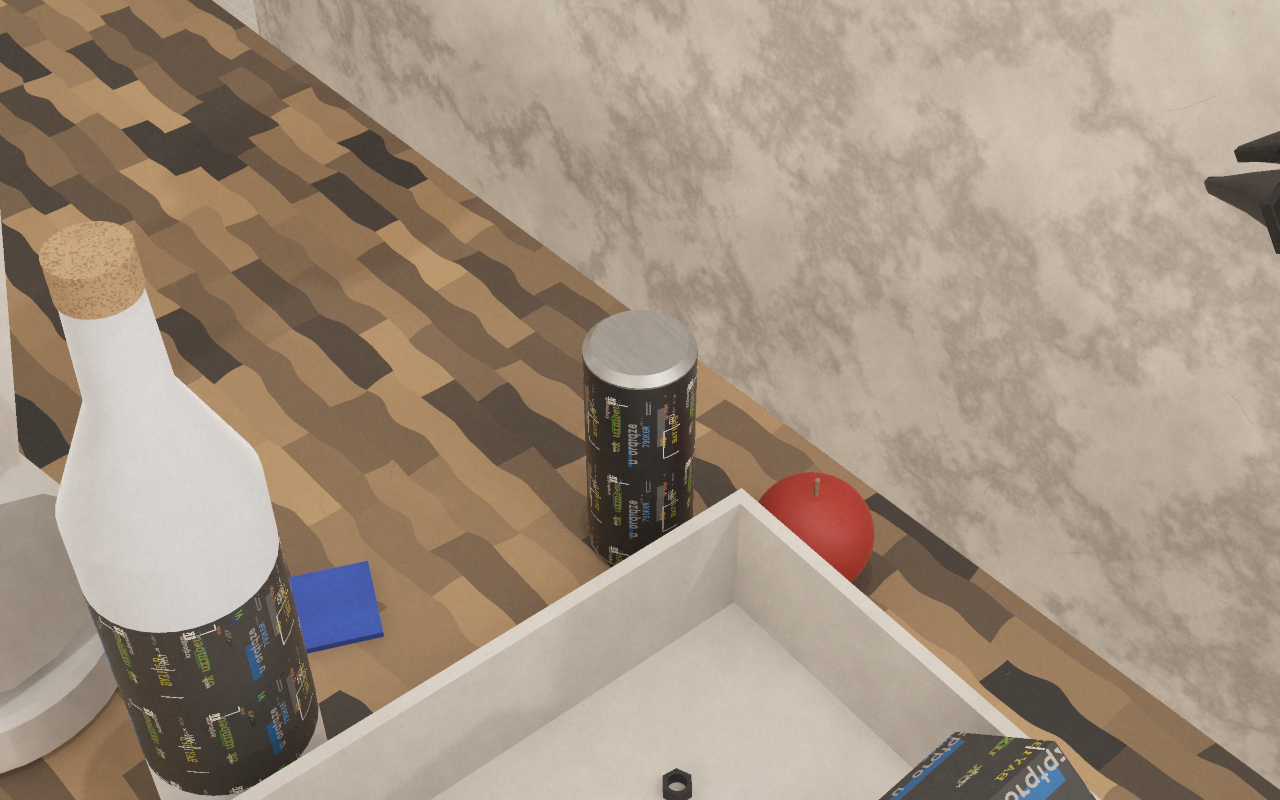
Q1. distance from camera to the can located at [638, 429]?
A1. around 74.3 cm

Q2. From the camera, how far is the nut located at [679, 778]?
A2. around 72.4 cm

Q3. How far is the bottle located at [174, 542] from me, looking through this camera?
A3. around 57.6 cm

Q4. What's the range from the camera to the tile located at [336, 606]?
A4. around 79.7 cm

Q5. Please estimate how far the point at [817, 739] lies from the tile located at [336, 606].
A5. around 24.3 cm

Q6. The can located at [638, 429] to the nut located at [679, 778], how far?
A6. around 15.7 cm

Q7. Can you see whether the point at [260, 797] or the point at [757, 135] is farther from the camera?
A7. the point at [757, 135]

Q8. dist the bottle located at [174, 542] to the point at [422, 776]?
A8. around 18.5 cm

